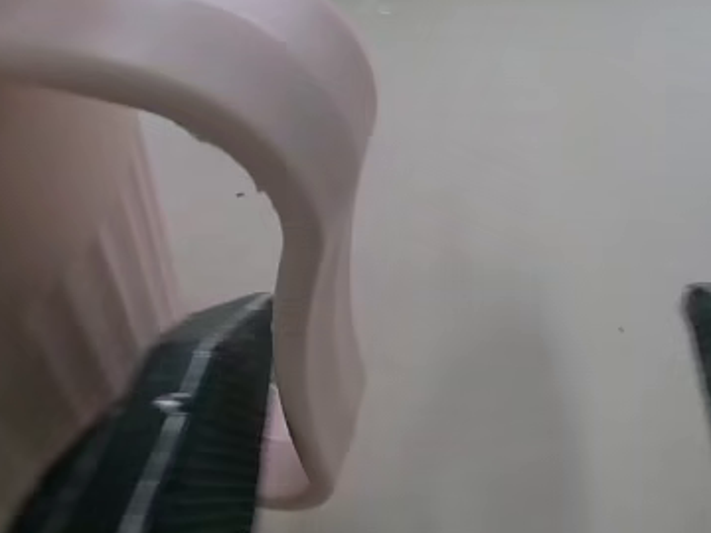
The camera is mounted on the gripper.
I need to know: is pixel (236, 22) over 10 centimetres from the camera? No
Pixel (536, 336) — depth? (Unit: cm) Approx. 13.2 centimetres
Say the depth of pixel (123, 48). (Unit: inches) Approx. 2.5 inches
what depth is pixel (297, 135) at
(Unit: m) Approx. 0.068 metres
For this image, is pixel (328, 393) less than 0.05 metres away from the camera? No
